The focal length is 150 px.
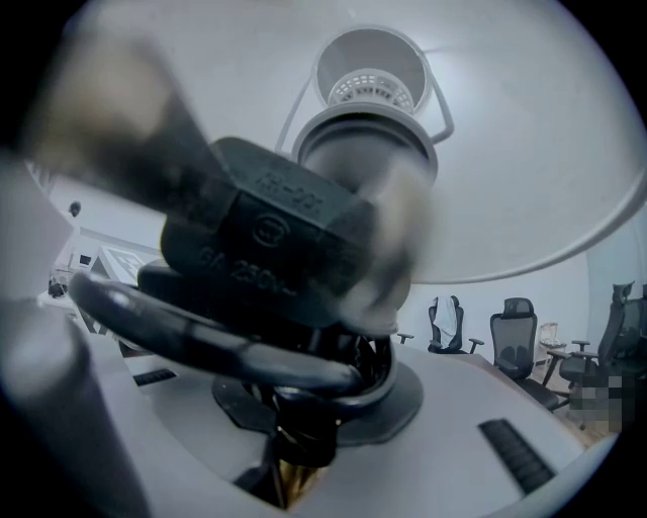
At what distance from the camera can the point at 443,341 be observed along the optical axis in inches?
58.63

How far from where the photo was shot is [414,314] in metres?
1.871

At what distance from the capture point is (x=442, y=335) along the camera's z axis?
59.84 inches
